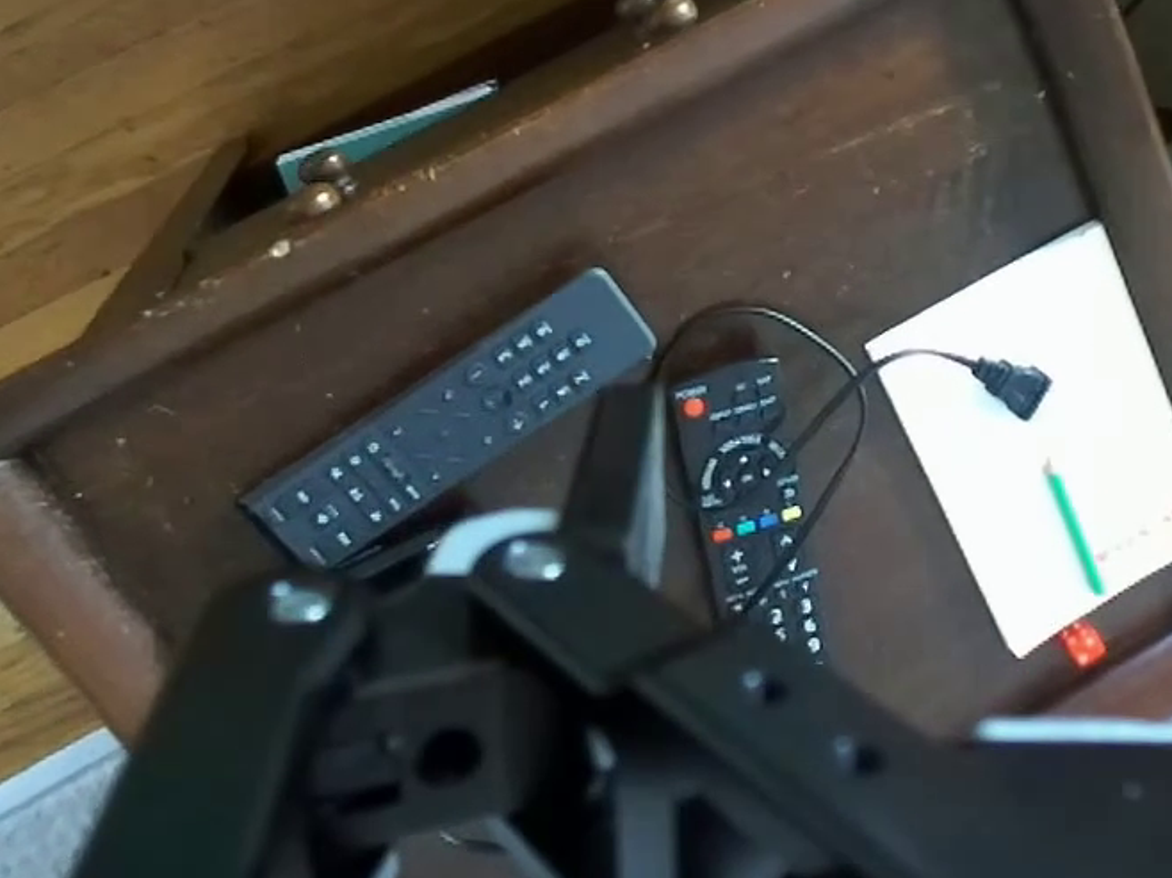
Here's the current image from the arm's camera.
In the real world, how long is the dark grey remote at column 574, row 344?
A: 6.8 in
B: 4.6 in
A
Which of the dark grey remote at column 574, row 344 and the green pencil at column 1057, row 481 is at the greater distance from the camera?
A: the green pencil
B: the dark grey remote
A
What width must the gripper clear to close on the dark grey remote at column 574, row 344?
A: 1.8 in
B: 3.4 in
A
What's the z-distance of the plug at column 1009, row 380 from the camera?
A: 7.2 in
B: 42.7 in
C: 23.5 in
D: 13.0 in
C
